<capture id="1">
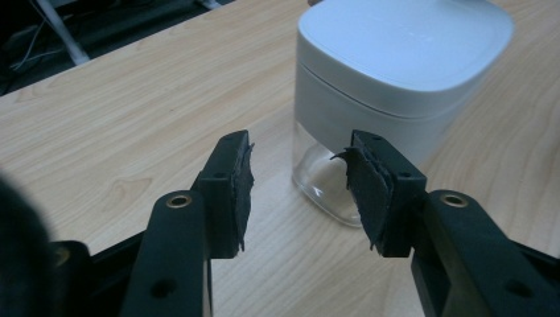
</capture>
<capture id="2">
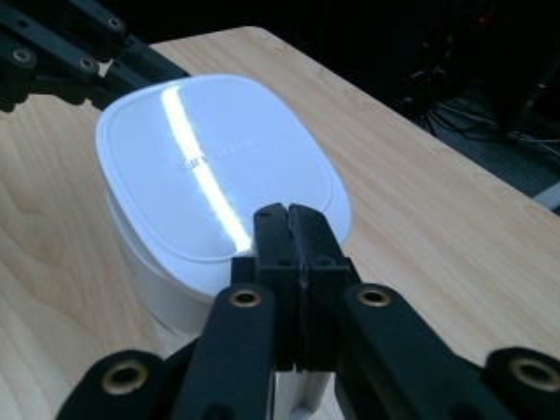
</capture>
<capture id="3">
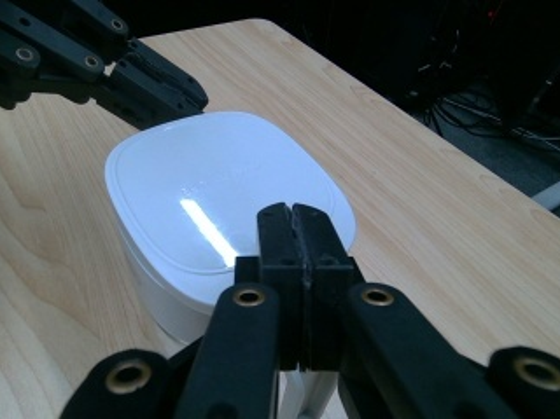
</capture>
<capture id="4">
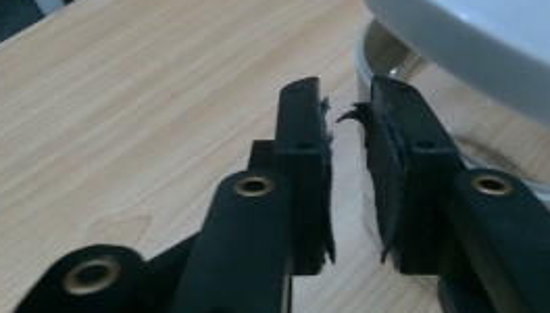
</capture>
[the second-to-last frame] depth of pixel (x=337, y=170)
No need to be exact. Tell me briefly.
The range from the camera to pixel (x=337, y=170) is 13 in.
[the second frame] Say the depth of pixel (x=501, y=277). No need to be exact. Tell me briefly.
From the lens, pixel (x=501, y=277) is about 11 in away.
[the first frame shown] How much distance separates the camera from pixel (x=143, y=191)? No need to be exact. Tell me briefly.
The camera's distance to pixel (x=143, y=191) comes out to 8 in.
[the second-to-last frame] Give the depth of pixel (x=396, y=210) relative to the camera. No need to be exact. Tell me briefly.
The distance from the camera to pixel (x=396, y=210) is 12 in.
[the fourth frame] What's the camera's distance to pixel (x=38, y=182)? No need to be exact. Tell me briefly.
Pixel (x=38, y=182) has a depth from the camera of 10 in.
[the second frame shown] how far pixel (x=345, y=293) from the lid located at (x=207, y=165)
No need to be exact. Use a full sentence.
distance from pixel (x=345, y=293) to the lid located at (x=207, y=165) is roughly 3 in
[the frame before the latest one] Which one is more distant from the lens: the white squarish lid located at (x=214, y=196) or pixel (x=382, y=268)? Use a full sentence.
Comparing the white squarish lid located at (x=214, y=196) with pixel (x=382, y=268), the object at greater depth is pixel (x=382, y=268).
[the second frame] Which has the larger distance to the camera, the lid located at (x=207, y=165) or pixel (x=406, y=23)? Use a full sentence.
In terms of distance to the camera, between the lid located at (x=207, y=165) and pixel (x=406, y=23) the larger belongs to pixel (x=406, y=23).
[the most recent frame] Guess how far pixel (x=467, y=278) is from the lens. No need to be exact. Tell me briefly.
Measured from the camera, pixel (x=467, y=278) is 3 in away.
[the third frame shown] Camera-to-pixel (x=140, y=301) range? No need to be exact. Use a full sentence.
Relative to the camera, pixel (x=140, y=301) sits at a depth of 9 in.
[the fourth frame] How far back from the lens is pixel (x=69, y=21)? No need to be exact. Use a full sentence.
Relative to the camera, pixel (x=69, y=21) sits at a depth of 12 in.
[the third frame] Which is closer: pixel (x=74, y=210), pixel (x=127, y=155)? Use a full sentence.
The nearer to the camera, of pixel (x=74, y=210) and pixel (x=127, y=155), is pixel (x=127, y=155).
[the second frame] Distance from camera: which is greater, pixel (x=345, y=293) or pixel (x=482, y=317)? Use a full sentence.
Checking pixel (x=345, y=293) against pixel (x=482, y=317), the farther from the camera turns out to be pixel (x=482, y=317).
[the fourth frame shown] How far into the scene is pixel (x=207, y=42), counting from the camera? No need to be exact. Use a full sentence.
The estimated depth of pixel (x=207, y=42) from the camera is 11 in.
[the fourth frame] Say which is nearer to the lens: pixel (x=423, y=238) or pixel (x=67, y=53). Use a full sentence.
Between pixel (x=423, y=238) and pixel (x=67, y=53), the one closer to the camera is pixel (x=423, y=238).
